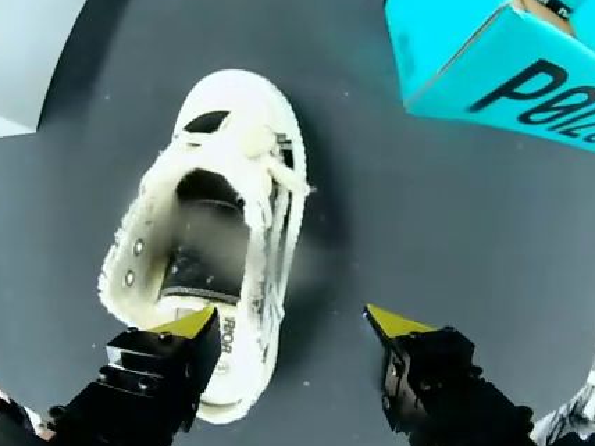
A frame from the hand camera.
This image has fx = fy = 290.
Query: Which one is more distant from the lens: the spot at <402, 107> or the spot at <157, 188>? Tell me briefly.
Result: the spot at <402, 107>
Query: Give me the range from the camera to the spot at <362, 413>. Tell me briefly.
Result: 228mm, roughly.
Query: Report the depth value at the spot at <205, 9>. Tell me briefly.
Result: About 233mm from the camera.
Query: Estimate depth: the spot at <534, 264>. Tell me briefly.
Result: It's 239mm away.
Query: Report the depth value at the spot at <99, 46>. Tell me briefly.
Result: 228mm.
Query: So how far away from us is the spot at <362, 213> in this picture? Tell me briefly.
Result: Roughly 232mm from the viewpoint.
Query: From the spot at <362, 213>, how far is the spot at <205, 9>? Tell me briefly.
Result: I get 256mm.
